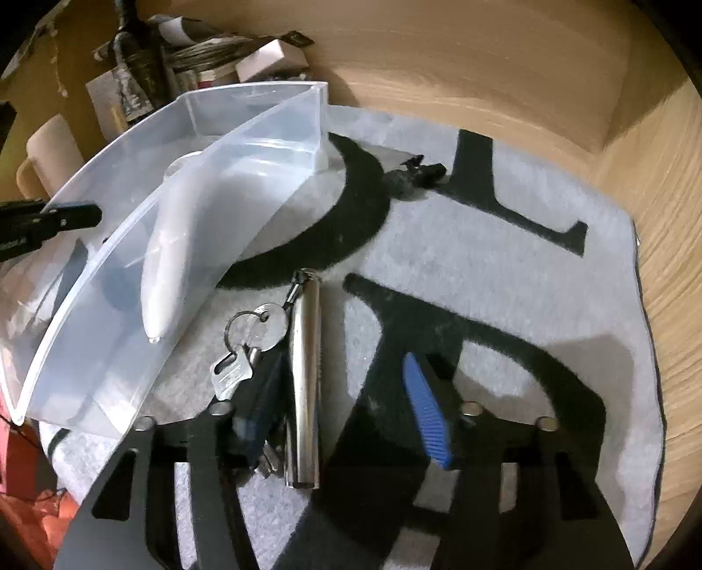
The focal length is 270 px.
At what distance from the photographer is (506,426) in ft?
0.212

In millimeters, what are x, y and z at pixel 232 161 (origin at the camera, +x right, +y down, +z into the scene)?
(-56, -65, 117)

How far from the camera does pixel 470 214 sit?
18.1 cm

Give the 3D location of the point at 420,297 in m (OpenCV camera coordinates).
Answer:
(0.041, 0.003, 0.142)

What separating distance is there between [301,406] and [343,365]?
1.17 inches

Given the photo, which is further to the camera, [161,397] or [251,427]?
[161,397]

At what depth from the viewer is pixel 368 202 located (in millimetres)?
186

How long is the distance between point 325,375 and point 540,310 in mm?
133

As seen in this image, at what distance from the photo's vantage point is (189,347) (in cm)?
12.5

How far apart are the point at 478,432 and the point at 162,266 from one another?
0.135 metres

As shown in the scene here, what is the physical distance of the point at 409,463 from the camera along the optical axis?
0.095 metres

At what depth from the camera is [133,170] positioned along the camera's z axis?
0.173m

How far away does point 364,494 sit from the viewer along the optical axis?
8.8 cm

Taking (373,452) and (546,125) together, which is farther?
(546,125)

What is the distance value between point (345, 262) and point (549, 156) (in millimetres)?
347

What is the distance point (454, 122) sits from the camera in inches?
11.56
